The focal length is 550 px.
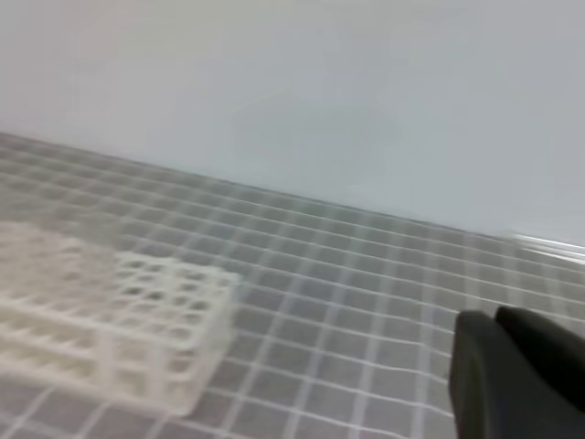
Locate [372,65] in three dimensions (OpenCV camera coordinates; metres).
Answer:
(0.114, -0.214, 0.706)

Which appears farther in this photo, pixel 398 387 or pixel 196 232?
pixel 196 232

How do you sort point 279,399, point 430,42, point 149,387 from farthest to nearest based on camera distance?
point 430,42, point 279,399, point 149,387

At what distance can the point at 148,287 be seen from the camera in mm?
460

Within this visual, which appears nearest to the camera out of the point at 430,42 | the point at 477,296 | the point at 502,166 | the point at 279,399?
the point at 279,399

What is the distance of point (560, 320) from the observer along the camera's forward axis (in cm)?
60.3

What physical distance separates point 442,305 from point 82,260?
370 mm

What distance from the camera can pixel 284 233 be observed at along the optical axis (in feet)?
2.342

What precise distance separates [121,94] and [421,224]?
46.9 centimetres

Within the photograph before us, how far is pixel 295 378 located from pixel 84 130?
56.2cm

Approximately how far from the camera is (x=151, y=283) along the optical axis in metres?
0.468

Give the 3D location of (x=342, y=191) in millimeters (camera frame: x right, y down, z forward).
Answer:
(86, -62, 794)

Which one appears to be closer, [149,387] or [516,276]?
[149,387]

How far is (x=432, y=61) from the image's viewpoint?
688mm

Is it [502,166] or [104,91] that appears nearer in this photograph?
[502,166]

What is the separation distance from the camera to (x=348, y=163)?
2.536ft

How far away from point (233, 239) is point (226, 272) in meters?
0.079

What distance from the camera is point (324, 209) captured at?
2.594 ft

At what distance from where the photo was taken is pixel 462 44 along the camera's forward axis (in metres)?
0.672

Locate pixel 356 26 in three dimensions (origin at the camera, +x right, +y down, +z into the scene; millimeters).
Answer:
(90, -257, 689)

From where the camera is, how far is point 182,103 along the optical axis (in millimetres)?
791

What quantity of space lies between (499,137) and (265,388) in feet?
1.501

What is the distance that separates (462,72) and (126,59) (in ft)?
1.481
